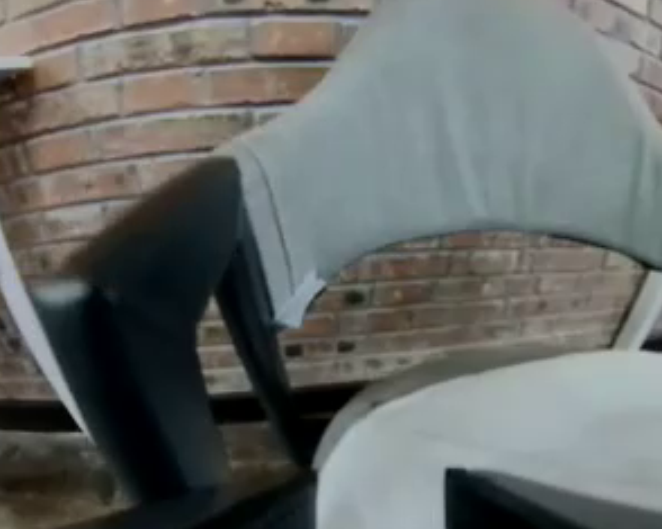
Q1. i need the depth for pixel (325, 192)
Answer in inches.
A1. Looks like 9.5 in.

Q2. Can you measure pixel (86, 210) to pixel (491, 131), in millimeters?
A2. roughly 582 mm

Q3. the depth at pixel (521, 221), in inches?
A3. It's roughly 13.8 in from the lens.

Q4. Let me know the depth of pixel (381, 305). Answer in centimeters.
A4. It's roughly 63.7 cm from the lens.

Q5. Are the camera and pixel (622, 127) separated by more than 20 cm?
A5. yes

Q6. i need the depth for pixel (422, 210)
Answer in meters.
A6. 0.322 m, roughly.

